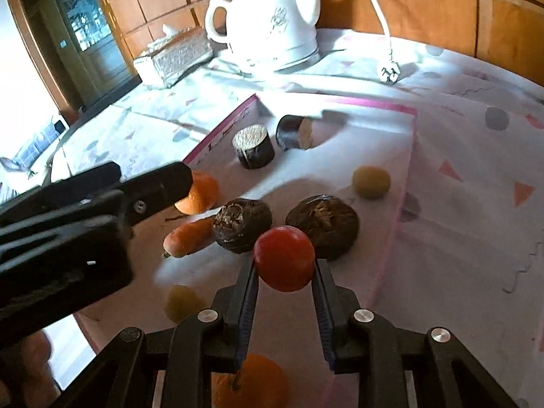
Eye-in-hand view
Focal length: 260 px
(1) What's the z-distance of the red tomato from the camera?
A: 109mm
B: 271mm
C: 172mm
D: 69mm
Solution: A
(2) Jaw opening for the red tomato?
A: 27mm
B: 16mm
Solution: A
